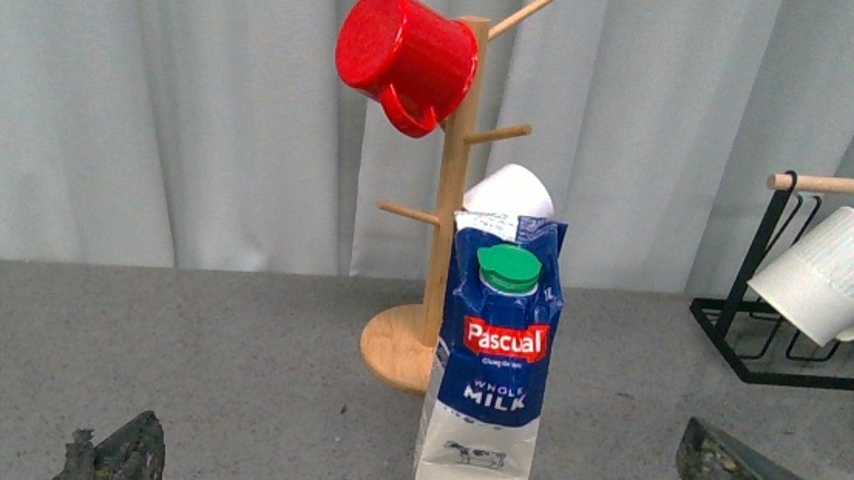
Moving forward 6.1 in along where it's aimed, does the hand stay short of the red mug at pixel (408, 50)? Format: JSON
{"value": true}
